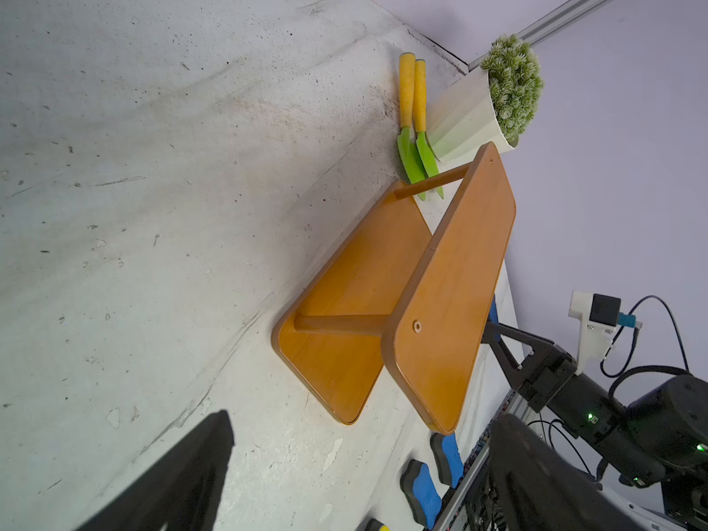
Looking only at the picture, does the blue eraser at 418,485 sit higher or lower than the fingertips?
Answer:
The blue eraser at 418,485 is lower in the picture.
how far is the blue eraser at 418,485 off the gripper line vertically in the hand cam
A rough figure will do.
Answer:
12 inches down.
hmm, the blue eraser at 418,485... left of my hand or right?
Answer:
Right, that's it.
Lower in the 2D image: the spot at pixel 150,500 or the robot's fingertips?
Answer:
In the 2D image, the spot at pixel 150,500 appears lower than the robot's fingertips.
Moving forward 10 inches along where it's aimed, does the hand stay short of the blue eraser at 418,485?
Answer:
no
